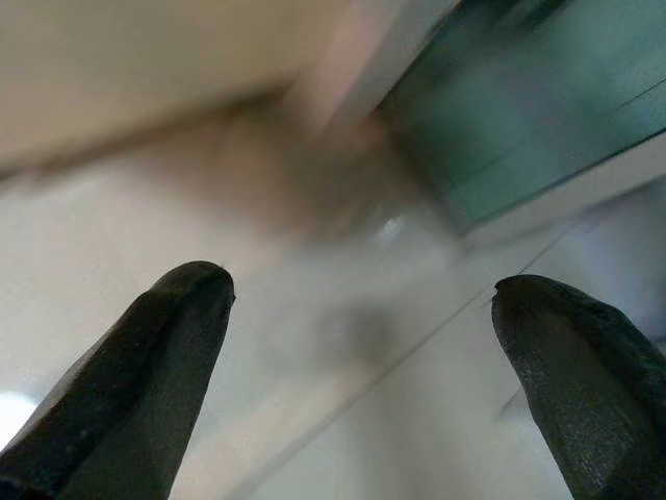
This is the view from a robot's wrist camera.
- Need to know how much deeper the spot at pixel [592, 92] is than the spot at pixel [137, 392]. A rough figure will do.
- 0.74 m farther.
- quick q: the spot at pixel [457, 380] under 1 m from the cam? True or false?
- true
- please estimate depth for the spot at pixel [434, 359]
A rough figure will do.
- The depth is 0.84 m.
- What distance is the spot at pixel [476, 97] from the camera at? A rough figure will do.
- Roughly 0.86 m from the viewpoint.
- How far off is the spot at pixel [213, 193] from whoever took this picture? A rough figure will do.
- The spot at pixel [213, 193] sits about 0.79 m away.
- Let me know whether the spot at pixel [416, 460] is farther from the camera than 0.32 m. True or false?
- true
